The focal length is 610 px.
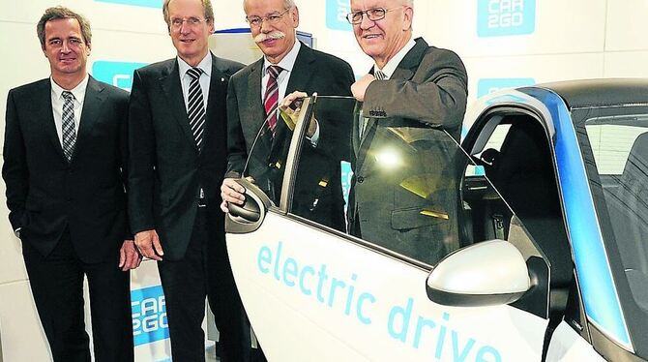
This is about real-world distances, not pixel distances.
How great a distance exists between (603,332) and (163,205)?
6.39 feet

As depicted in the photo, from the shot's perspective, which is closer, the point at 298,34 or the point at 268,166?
the point at 268,166

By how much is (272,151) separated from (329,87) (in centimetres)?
54

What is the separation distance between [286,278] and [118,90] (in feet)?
4.95

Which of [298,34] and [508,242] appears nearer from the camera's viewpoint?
[508,242]

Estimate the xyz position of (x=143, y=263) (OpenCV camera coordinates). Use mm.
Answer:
(-1043, 478, 3500)

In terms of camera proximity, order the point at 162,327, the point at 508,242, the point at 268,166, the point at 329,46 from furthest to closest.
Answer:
1. the point at 329,46
2. the point at 162,327
3. the point at 268,166
4. the point at 508,242

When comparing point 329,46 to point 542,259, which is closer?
point 542,259

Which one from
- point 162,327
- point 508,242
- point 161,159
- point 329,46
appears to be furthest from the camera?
point 329,46

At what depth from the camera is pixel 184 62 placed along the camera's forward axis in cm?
265

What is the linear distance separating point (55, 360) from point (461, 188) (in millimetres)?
2147

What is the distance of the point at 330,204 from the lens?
170cm

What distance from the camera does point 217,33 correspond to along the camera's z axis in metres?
3.61

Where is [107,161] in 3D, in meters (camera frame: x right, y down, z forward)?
(-0.94, -0.09, 2.64)

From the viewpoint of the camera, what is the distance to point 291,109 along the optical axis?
6.64ft

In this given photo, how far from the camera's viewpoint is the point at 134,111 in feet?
8.49

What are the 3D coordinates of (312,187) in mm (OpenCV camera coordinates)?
(-33, 19, 1800)

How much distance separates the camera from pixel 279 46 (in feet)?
7.80

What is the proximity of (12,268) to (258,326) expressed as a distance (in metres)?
1.77

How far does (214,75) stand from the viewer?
8.71ft

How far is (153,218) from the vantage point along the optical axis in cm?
264

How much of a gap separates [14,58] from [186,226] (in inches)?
49.2

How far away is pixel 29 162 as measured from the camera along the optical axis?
260 cm
